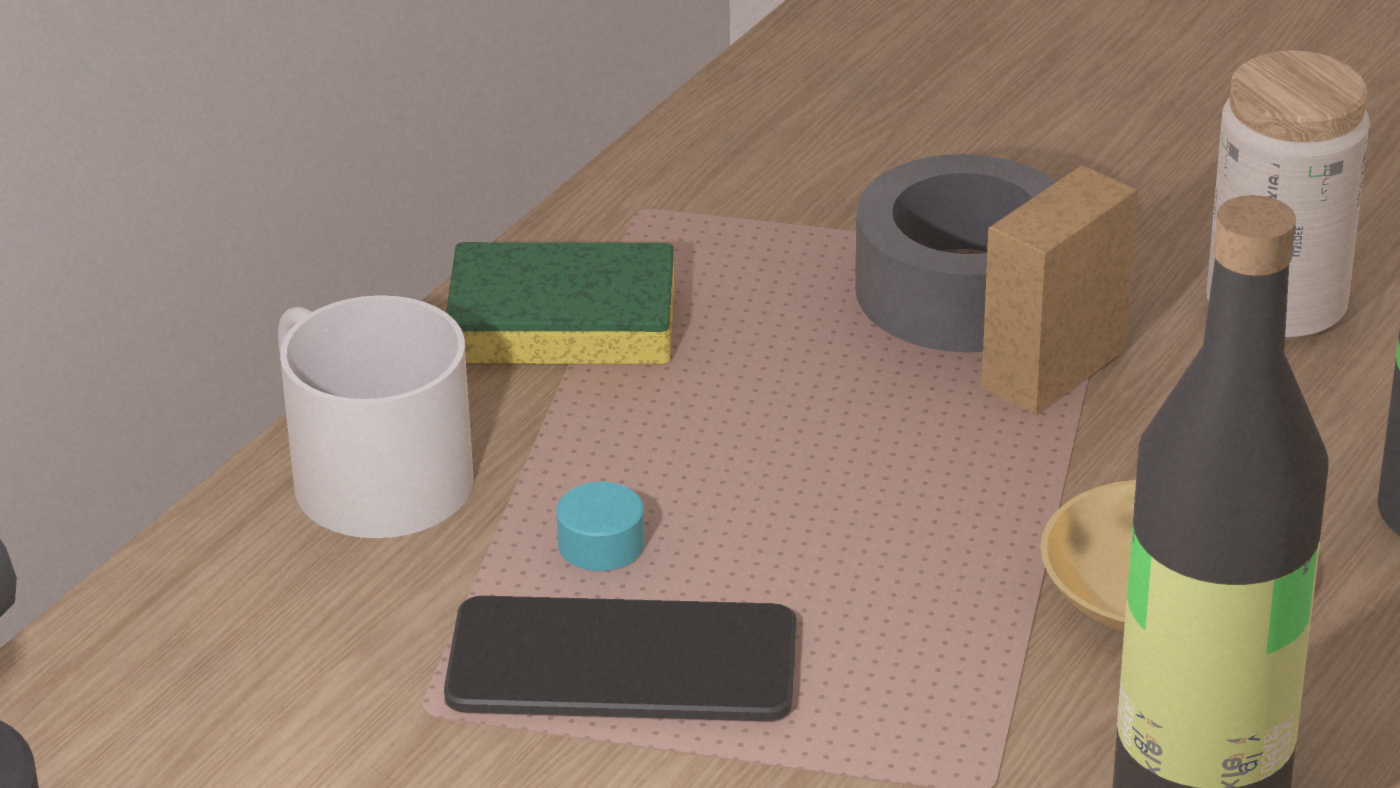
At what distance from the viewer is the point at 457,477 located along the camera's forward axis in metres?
1.659

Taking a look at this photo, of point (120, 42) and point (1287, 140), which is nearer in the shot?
point (1287, 140)

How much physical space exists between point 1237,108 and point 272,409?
0.696 metres

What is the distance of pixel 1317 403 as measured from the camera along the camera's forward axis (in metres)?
1.728

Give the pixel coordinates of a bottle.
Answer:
(1225,538)

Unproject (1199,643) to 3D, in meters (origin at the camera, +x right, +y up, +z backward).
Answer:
(0.202, -0.101, -1.401)

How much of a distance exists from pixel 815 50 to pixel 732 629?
0.533 metres

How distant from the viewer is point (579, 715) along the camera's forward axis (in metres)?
1.544

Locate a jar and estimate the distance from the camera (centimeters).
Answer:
(1302, 165), 170.3 centimeters

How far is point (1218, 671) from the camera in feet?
4.618

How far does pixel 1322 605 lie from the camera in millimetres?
1602

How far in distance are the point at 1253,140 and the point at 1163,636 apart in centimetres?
38.3

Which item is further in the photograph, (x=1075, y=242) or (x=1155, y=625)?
(x=1075, y=242)

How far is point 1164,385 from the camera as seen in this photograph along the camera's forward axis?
174.2 centimetres

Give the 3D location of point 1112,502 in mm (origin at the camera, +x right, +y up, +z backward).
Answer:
(195, -51, -1634)

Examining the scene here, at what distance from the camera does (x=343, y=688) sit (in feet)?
5.134

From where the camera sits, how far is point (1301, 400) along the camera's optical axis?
4.482 feet

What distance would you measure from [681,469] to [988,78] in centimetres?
40.5

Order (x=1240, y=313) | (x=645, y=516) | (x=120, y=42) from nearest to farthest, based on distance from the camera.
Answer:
(x=1240, y=313) < (x=645, y=516) < (x=120, y=42)
